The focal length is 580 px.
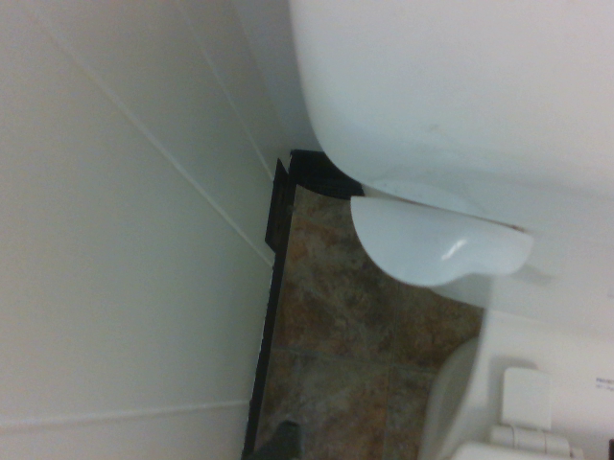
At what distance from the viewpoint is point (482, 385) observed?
485 mm

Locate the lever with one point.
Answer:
[436, 244]

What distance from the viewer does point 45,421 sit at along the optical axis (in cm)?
32.9
